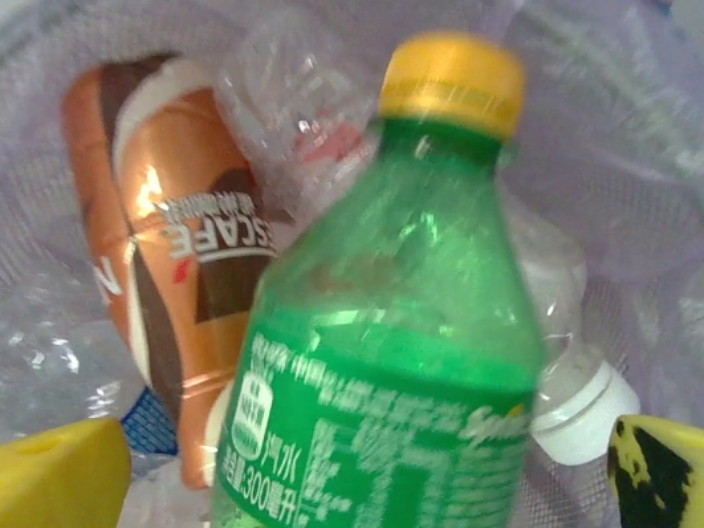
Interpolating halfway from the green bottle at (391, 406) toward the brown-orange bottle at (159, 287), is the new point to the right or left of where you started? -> left
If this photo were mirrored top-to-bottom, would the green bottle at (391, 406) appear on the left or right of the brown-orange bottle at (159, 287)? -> right
